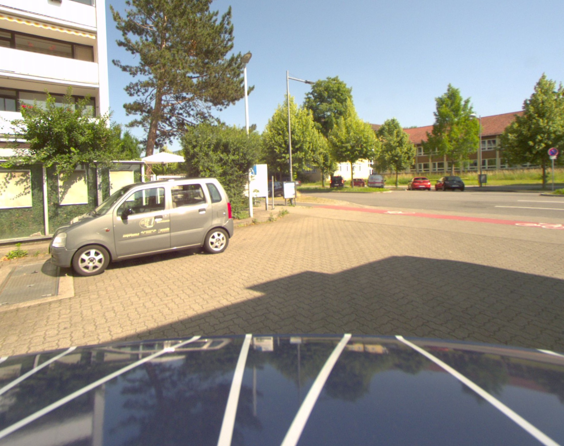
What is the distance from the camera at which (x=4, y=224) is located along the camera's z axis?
6.01 metres

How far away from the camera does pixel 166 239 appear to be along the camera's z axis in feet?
17.8

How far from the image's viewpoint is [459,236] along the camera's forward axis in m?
8.80

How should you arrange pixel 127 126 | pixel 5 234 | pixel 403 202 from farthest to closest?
pixel 403 202, pixel 127 126, pixel 5 234

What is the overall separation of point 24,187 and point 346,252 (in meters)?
7.58

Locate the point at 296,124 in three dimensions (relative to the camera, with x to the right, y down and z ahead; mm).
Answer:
(1094, -7755, 22473)

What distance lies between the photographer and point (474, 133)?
140ft

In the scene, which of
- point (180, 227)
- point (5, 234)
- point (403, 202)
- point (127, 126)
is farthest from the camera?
point (403, 202)

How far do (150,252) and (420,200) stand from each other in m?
20.4

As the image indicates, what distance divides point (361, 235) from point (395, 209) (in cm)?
959

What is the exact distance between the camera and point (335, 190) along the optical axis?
107 ft

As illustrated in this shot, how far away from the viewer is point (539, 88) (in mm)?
23950

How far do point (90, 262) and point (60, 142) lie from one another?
136 inches

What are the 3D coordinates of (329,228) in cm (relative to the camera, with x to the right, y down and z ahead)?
(151, 15, 1000)

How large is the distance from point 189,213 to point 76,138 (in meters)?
3.32

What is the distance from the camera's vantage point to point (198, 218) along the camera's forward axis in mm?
5747

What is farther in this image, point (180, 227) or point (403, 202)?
point (403, 202)

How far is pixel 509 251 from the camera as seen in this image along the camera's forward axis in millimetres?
6784

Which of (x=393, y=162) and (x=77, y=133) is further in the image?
(x=393, y=162)

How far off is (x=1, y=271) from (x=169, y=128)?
16.2 metres

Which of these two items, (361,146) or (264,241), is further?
(361,146)

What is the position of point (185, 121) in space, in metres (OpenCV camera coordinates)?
(-6.17, -6.44, 17.41)

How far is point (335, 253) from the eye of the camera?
23.1 ft
